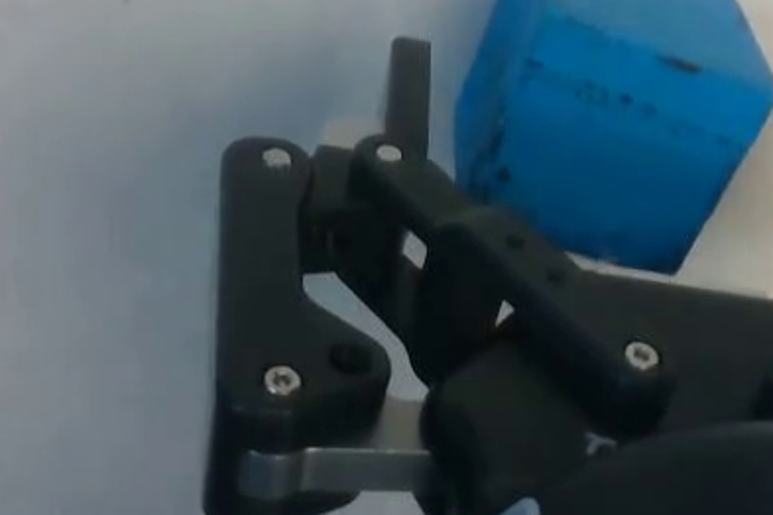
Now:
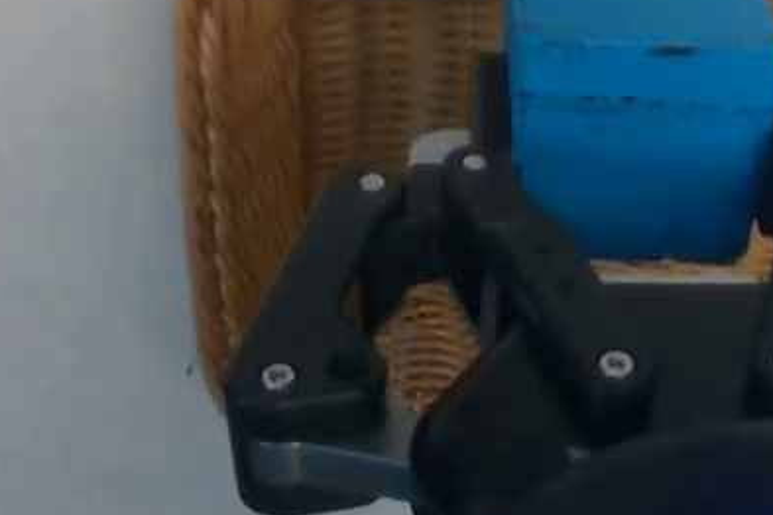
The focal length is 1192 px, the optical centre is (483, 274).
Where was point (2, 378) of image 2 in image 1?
out of view
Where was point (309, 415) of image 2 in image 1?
moved
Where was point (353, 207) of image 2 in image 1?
moved
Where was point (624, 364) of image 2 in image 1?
moved
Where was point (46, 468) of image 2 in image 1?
out of view
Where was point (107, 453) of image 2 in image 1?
out of view
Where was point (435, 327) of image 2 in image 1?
out of view
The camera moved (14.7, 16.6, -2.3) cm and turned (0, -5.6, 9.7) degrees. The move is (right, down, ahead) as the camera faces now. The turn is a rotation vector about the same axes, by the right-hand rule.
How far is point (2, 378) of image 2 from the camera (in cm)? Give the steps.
In image 1: out of view, so can't triangulate
Estimated depth ≈ 47.4 cm
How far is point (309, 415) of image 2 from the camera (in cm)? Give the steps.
In image 1: it moved, so can't triangulate
Estimated depth ≈ 14.8 cm
